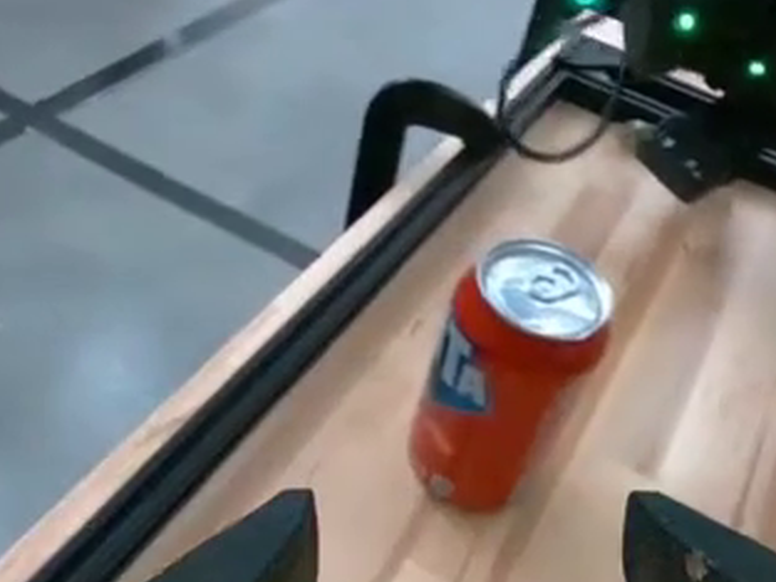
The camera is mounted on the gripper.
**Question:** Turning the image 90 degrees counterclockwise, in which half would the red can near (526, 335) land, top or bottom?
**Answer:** top

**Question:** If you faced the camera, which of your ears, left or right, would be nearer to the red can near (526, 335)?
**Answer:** left

